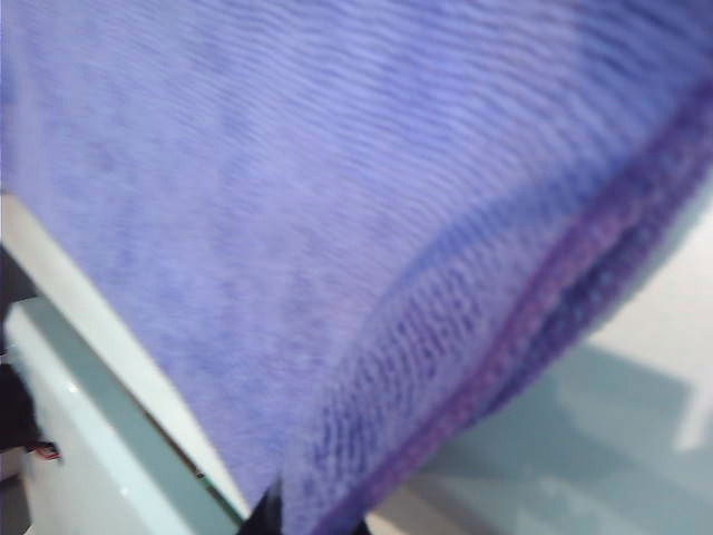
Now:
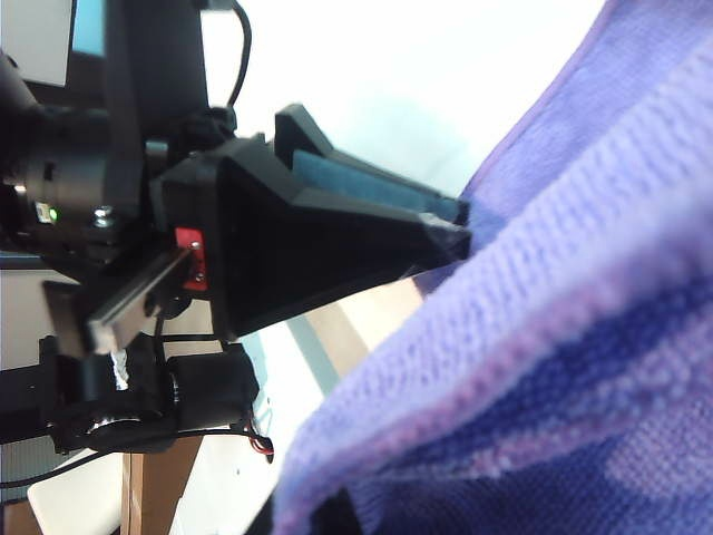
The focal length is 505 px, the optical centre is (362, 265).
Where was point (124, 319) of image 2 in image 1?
out of view
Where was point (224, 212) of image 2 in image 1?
out of view
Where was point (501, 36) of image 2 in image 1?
out of view
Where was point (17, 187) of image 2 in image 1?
out of view
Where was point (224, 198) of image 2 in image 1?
out of view
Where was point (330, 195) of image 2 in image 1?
out of view
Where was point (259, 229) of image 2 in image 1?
out of view
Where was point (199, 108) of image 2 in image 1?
out of view
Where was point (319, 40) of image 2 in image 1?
out of view
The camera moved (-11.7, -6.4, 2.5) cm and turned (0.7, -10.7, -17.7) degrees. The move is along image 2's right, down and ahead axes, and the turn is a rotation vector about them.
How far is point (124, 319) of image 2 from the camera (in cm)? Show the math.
Same point in image 1: out of view, so can't triangulate
Depth: about 12.4 cm
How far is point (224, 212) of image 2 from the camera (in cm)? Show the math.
Same point in image 1: out of view, so can't triangulate
Depth: about 14.5 cm
